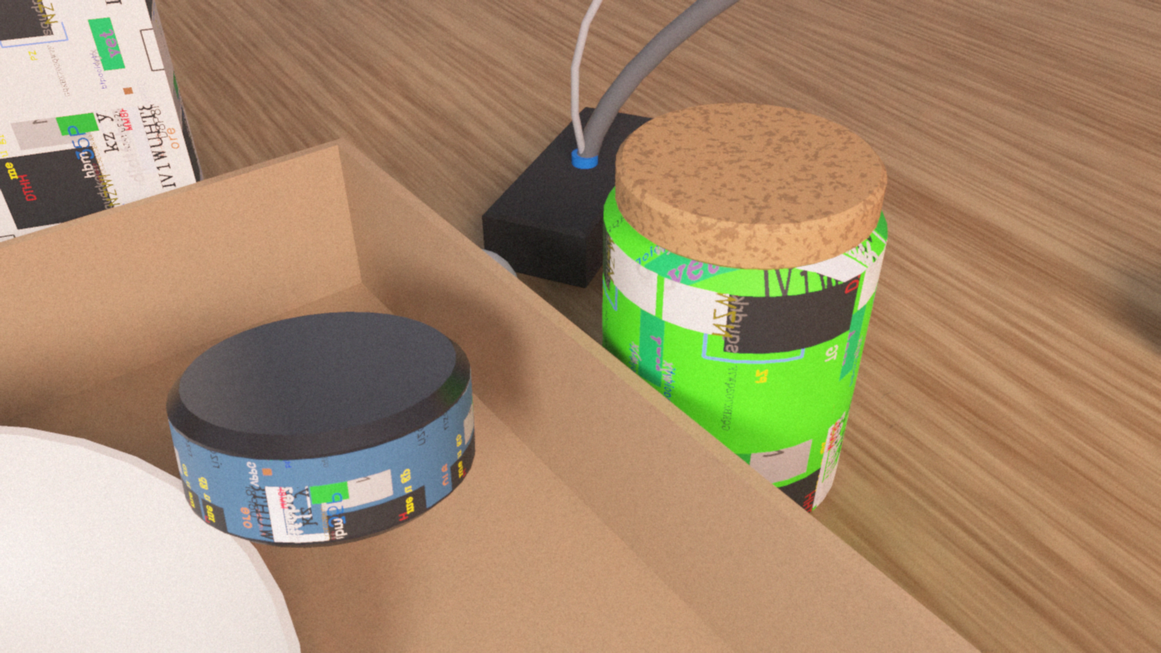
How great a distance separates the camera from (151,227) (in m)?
0.382

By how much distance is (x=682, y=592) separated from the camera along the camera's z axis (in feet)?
1.023

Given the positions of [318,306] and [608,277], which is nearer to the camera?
[608,277]

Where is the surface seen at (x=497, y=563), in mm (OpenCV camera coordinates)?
(-28, 80, 326)

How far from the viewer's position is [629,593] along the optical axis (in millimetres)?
317

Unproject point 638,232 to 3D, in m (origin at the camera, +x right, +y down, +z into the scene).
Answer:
(0.017, -0.028, 0.282)

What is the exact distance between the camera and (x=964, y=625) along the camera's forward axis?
31.0 centimetres

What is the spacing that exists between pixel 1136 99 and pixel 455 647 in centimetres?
56.6

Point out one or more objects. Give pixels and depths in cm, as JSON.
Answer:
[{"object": "jar", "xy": [747, 278], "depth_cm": 27.0}]

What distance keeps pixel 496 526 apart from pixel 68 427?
7.08 inches

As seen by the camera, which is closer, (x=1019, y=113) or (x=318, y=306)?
(x=318, y=306)

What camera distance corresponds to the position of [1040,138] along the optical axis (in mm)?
579

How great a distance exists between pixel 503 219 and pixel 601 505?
0.546 ft

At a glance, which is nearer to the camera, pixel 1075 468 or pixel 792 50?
pixel 1075 468

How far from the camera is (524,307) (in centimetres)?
32.7

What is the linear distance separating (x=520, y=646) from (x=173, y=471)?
6.03 inches

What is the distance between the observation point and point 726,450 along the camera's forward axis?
26.7 centimetres

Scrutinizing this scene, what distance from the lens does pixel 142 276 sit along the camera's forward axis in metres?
0.390
